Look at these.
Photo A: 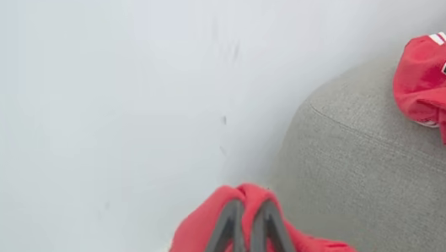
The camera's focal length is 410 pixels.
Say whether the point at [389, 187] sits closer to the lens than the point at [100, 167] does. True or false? True
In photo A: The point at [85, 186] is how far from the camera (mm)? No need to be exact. 496 millimeters
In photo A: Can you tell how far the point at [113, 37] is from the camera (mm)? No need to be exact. 469 millimeters
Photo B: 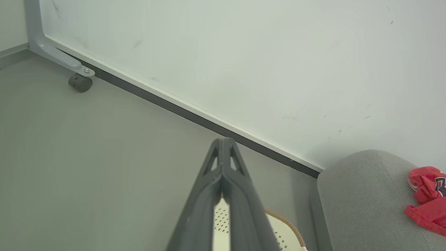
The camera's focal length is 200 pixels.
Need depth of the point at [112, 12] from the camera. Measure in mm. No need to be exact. 573 millimeters
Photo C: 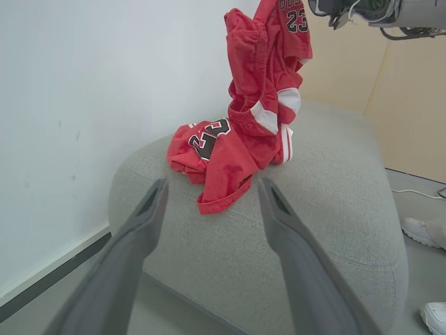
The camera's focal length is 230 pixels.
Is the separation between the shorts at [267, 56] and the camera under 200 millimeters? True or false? False
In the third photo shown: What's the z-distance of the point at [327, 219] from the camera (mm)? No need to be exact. 333 millimeters
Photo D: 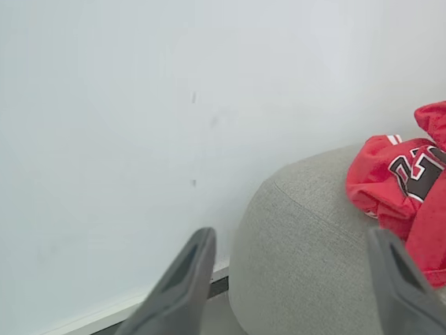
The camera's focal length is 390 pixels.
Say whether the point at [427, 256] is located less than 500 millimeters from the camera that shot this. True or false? True
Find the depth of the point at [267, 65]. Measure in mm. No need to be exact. 584 millimeters
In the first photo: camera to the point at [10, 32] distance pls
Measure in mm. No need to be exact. 404 millimeters
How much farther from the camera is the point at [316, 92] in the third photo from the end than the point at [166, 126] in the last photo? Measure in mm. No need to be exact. 114 millimeters
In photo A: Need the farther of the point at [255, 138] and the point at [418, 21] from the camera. The point at [418, 21]
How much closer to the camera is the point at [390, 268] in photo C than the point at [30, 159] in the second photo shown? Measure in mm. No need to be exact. 143 millimeters
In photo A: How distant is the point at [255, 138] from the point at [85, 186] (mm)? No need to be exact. 285 millimeters
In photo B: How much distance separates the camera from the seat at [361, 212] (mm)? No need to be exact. 497 millimeters
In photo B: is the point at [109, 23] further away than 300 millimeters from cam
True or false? True
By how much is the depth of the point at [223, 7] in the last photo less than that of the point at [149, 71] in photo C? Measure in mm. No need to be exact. 100 millimeters
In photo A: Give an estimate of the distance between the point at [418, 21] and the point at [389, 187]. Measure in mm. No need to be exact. 591 millimeters
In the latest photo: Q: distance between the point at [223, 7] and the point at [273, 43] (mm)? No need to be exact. 99 millimeters
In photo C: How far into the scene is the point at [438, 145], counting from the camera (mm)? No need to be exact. 1171 millimeters
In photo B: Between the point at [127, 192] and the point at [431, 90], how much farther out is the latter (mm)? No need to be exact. 93 millimeters
